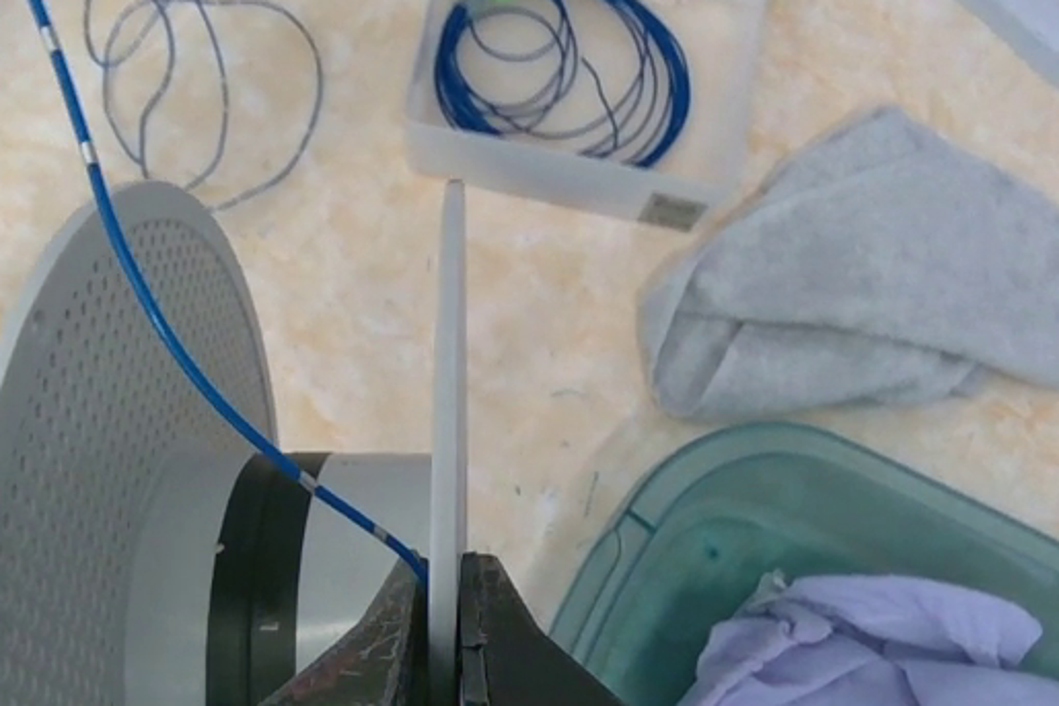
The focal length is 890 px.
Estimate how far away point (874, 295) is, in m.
0.447
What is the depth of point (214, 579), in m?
0.174
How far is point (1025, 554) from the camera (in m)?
0.399
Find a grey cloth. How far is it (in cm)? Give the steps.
Location: (899, 274)
Edges: (878, 110), (903, 401)
Span in pixels = √((903 − 878)² + (401 − 110)²) = 292 px
Real span ≈ 15.8 cm
Distance from the camera = focal length × real span ÷ span in pixels = 890 × 15.8 ÷ 292 = 48.2 cm
